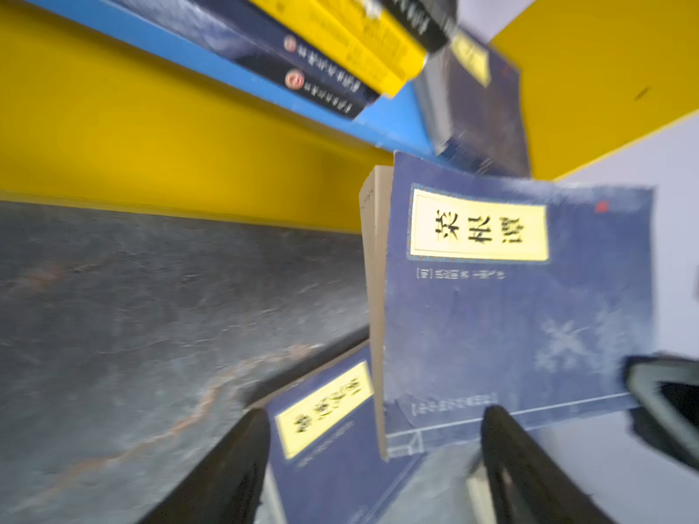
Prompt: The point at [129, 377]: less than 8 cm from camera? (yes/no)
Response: No.

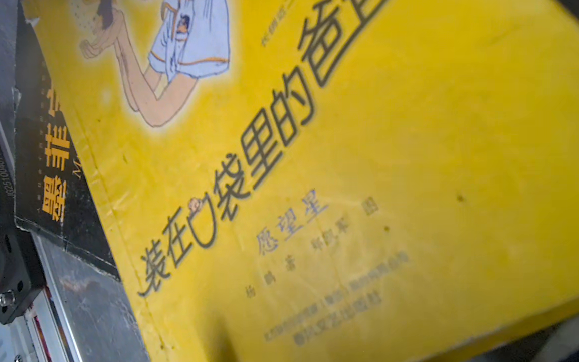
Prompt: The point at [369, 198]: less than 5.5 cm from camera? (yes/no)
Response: No.

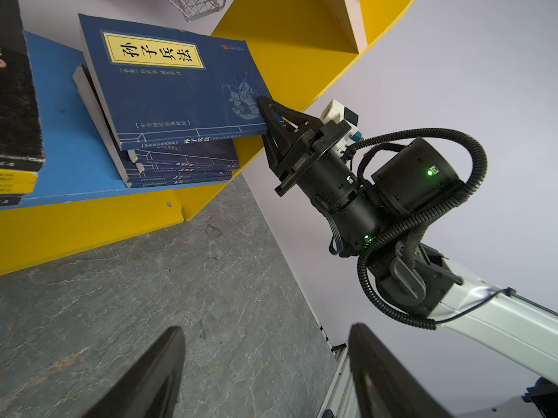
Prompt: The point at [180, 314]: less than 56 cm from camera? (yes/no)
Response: Yes.

